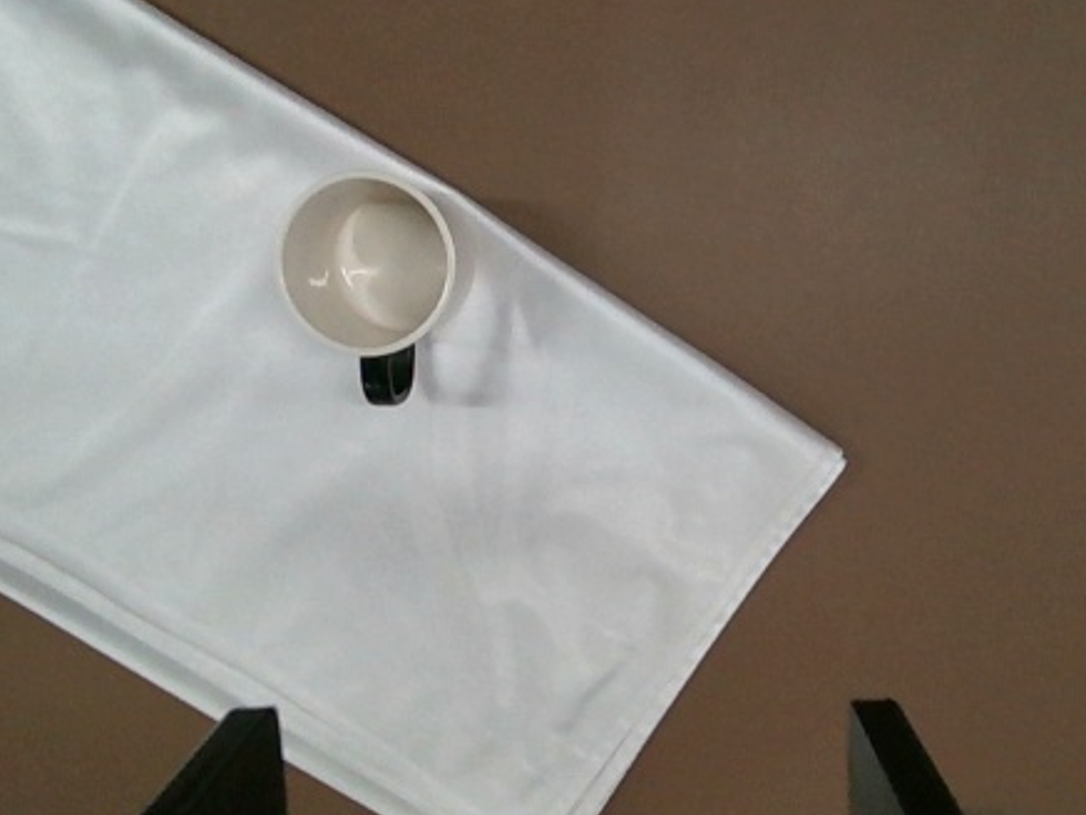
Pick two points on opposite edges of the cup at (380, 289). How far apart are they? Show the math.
Physical span ≈ 10.0 cm
Endpoints: (282, 249), (440, 314)
Span in pixels = sqrt((440 - 282)^2 + (314 - 249)^2) = 171 px
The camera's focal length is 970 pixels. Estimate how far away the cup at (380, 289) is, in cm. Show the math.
Distance from the camera = focal length * physical span / span in pixels = 970 * 10.0 / 171 = 56.7 cm
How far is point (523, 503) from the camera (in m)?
0.590
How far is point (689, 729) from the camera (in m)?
0.608
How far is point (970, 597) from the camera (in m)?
0.597
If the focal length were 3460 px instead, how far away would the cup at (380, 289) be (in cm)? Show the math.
Distance from the camera = focal length * physical span / span in pixels = 3460 * 10.0 / 171 = 202.3 cm
